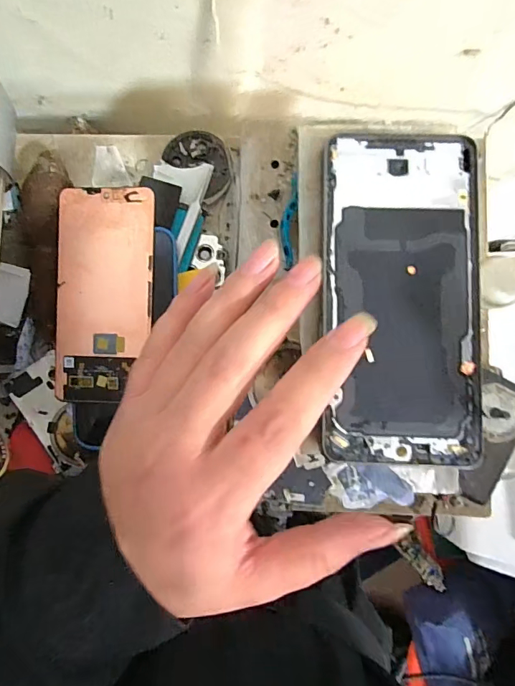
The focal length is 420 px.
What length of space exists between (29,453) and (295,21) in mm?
387

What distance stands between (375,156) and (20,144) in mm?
291

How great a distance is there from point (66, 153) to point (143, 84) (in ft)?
0.34

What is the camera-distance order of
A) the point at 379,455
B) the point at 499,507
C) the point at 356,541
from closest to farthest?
1. the point at 356,541
2. the point at 379,455
3. the point at 499,507

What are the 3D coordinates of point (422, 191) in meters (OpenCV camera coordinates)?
(0.077, -0.076, 0.224)

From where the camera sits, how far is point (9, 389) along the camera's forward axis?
0.30 m

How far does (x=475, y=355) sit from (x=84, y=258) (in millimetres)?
253

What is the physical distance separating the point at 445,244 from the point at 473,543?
85.6 centimetres

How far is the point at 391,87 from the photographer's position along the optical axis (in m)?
0.40

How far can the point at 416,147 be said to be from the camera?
0.741 feet

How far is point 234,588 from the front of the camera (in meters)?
0.17

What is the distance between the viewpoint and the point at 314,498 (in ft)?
0.88

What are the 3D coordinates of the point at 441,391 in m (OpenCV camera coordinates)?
(0.084, 0.023, 0.220)

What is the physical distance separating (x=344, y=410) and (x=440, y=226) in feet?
0.33

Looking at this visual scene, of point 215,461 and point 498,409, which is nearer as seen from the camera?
point 215,461

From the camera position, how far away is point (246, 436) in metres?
0.15

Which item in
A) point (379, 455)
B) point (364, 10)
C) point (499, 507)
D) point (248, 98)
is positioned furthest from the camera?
point (499, 507)

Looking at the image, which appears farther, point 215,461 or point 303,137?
point 303,137

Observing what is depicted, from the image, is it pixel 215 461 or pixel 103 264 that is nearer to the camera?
pixel 215 461

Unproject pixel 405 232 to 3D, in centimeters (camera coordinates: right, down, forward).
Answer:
(6.9, -5.5, 22.1)

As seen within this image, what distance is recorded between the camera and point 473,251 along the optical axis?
22.5cm

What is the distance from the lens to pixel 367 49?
13.81 inches

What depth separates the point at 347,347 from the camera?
0.529 ft
